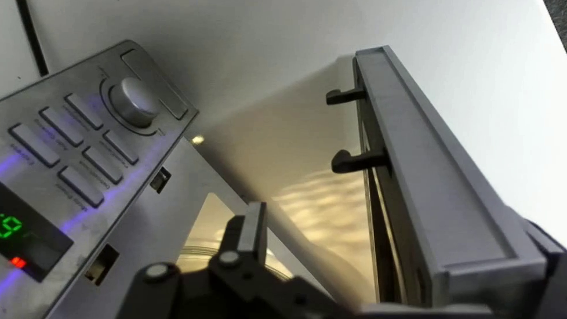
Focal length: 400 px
What is the true 3D distance from the surface at x=84, y=91 to the surface at x=131, y=145, in m? The surface at x=84, y=91 and the surface at x=131, y=145 are 0.040 m apart.
Which lies at the greater depth: the surface at x=31, y=281 or the surface at x=84, y=91? Between the surface at x=31, y=281 and the surface at x=84, y=91, the object deeper in the scene is the surface at x=84, y=91.
Distance from camera to the surface at x=220, y=47: does it exceed 0.8 m? (Y/N) N
closer one? the surface at x=131, y=145 / the surface at x=281, y=84 The nearer to the camera, of the surface at x=131, y=145 and the surface at x=281, y=84, is the surface at x=131, y=145.
